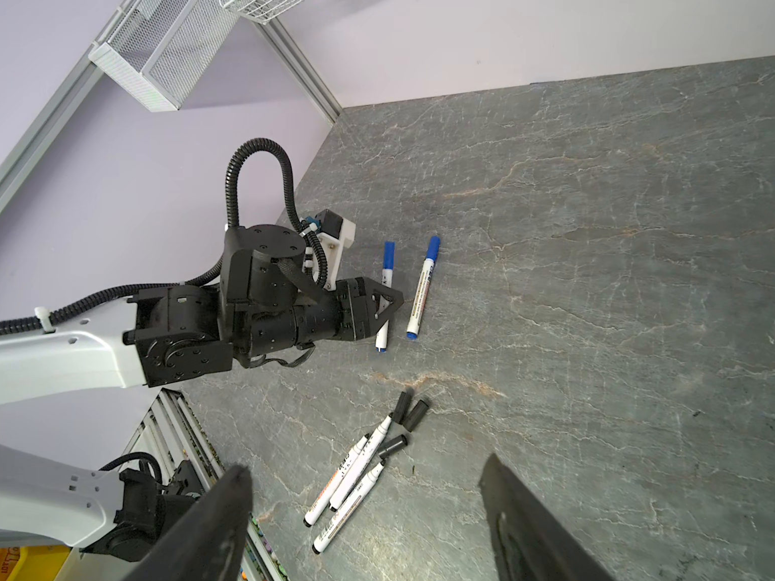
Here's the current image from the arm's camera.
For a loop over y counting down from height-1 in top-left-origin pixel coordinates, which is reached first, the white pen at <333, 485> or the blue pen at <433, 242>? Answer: The white pen.
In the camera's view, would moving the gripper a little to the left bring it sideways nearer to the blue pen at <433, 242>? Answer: No.
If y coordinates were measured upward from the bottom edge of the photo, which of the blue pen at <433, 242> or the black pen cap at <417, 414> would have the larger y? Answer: The blue pen.
